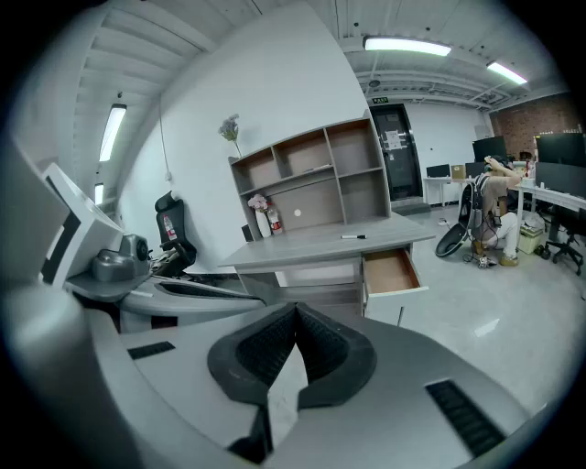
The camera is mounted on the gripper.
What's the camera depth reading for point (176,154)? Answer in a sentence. I'd estimate 108.7 cm.
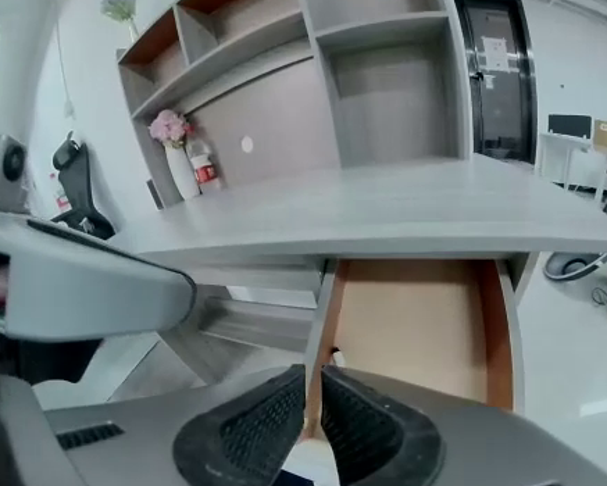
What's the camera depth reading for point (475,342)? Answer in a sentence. I'd estimate 16.5 cm.
